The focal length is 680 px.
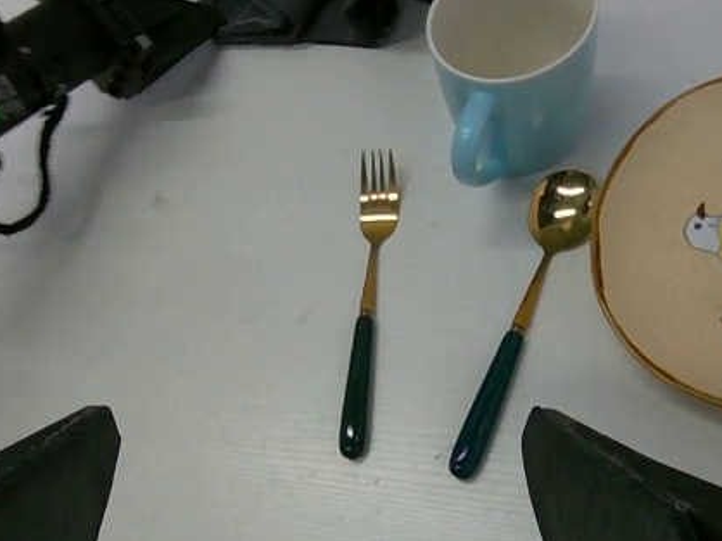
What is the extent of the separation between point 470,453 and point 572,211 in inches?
5.55

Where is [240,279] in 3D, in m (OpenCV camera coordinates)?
(-0.079, 0.006, 0.442)

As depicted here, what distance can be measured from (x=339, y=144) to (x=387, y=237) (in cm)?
8.2

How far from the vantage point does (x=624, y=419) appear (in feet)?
1.131

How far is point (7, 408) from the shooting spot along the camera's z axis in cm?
44.6

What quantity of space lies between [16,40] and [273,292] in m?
0.224

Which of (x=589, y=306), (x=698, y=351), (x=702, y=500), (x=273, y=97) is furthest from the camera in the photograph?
(x=273, y=97)

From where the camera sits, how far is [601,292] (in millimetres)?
349

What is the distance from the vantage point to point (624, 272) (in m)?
0.357

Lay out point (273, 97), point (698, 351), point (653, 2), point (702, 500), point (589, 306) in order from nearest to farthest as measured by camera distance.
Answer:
point (702, 500)
point (698, 351)
point (589, 306)
point (653, 2)
point (273, 97)

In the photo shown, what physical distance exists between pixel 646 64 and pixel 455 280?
0.176 metres

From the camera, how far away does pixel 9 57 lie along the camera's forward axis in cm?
41.5

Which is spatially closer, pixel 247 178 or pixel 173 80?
pixel 247 178

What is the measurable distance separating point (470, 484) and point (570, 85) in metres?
0.206

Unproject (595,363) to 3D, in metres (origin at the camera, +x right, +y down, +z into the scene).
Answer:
(0.122, 0.049, 0.361)

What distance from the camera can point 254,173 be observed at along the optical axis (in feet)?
1.559

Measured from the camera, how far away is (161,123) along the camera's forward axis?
52.1cm

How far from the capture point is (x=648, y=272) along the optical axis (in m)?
0.359

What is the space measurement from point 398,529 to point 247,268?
0.191 meters

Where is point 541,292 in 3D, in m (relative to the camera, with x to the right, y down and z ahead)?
(0.100, 0.013, 0.385)

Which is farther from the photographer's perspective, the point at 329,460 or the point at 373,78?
the point at 373,78

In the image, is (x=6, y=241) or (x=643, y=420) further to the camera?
(x=6, y=241)

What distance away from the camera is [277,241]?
1.464 feet
